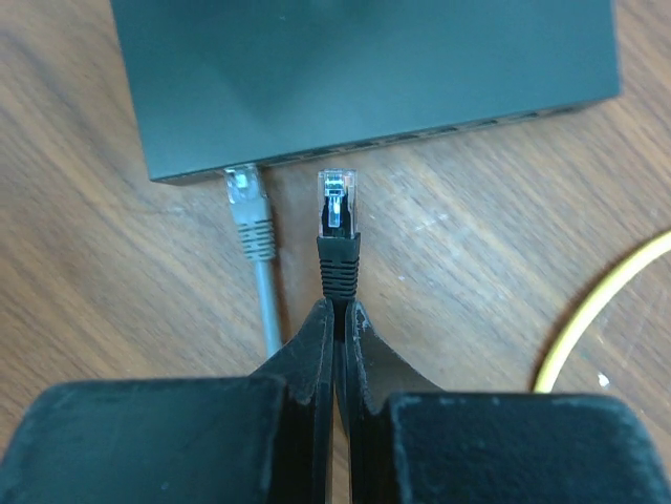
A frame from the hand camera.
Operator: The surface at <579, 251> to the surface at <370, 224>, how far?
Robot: 8.5 cm
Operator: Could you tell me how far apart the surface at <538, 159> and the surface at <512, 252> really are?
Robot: 3.8 cm
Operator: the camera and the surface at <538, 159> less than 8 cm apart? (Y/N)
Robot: N
